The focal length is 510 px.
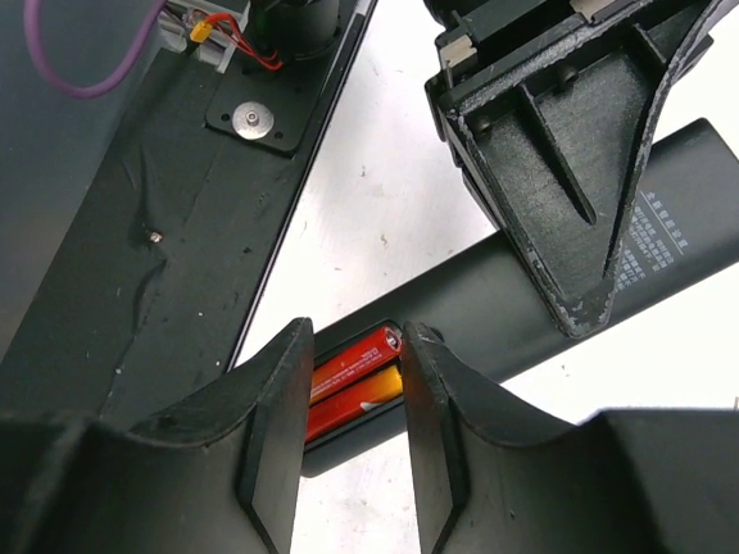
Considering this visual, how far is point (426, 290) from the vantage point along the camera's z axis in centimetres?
17.6

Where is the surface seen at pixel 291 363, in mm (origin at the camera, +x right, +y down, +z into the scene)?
(-17, 19, 109)

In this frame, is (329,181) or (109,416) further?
(329,181)

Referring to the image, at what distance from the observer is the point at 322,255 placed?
0.352 m

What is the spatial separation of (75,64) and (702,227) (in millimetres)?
402

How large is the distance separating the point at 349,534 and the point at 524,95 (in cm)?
27.5

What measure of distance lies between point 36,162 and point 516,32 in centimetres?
33.2

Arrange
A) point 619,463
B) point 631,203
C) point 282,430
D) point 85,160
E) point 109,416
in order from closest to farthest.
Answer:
point 619,463 → point 282,430 → point 631,203 → point 109,416 → point 85,160

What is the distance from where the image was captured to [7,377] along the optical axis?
30.9 centimetres

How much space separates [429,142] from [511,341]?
24.6 cm

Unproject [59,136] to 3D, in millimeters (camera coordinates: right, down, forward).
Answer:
(-217, -98, 347)

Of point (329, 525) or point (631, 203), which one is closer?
point (631, 203)

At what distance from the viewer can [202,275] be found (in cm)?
33.8

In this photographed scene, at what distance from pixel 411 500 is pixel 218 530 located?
0.288 m

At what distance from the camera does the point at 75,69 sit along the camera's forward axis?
359mm

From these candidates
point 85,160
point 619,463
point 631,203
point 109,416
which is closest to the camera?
point 619,463

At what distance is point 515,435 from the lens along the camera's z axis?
0.224ft

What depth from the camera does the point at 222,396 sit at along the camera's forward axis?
0.291ft

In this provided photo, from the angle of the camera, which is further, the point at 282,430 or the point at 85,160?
the point at 85,160

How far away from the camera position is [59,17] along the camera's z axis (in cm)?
36.6

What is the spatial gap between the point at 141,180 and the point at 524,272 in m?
0.283

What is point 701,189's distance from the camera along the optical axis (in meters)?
0.159

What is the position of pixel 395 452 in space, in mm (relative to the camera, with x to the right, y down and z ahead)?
(17, 113, 328)
